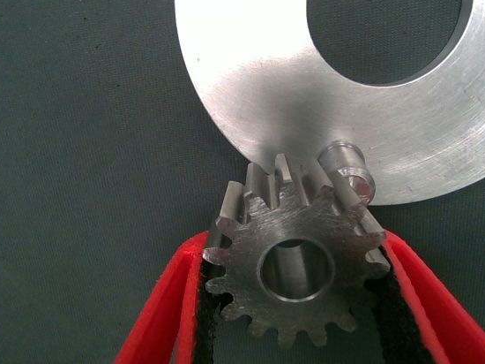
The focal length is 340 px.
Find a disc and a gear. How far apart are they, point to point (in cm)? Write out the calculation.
Disc: pixel (431, 132), depth: about 11.7 cm
Gear: pixel (272, 222), depth: about 7.2 cm
Gap in the image plane: about 6.1 cm
Depth gap = 11.7 - 7.2 = 4.5 cm
Straight-line distance = sqrt(gap in the image plane^2 + depth gap^2) = sqrt(6.1^2 + 4.5^2) = 7.6 cm
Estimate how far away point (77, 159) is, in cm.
13.8
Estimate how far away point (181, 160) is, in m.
0.134
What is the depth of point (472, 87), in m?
0.111
